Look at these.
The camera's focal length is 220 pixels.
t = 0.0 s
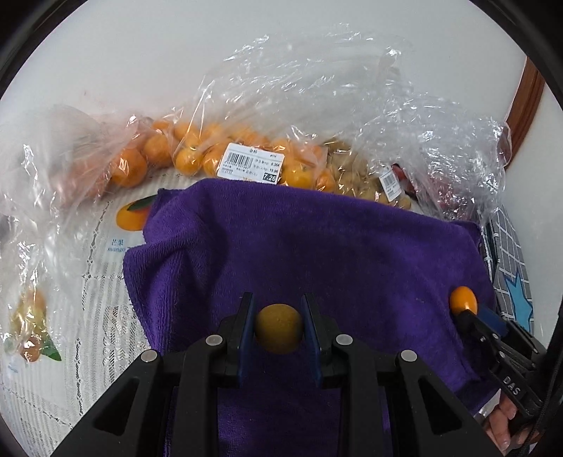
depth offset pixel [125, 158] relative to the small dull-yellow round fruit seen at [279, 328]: 0.053 m
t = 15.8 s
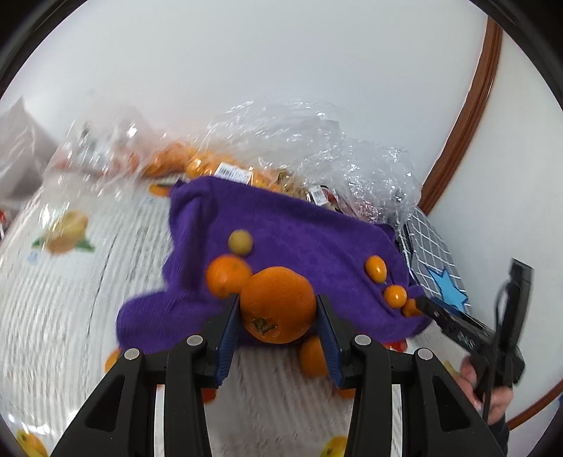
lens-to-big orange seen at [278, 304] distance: 0.102 m
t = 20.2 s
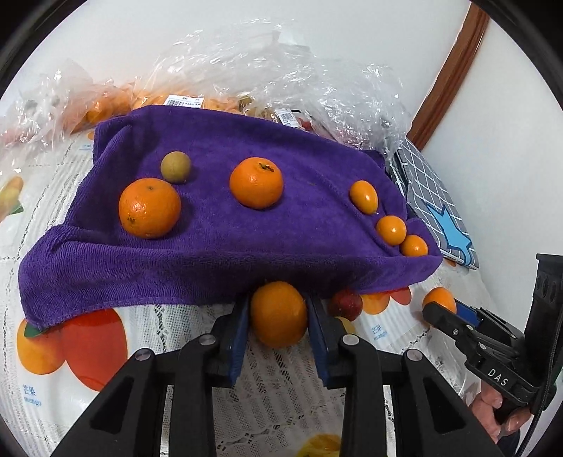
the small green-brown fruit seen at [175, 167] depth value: 0.150 m
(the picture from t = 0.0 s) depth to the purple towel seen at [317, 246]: 0.176 m
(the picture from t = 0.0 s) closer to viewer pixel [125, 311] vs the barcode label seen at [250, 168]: pixel [125, 311]
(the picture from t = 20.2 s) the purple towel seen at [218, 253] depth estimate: 0.099 m
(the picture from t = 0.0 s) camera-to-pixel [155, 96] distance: 0.188 m
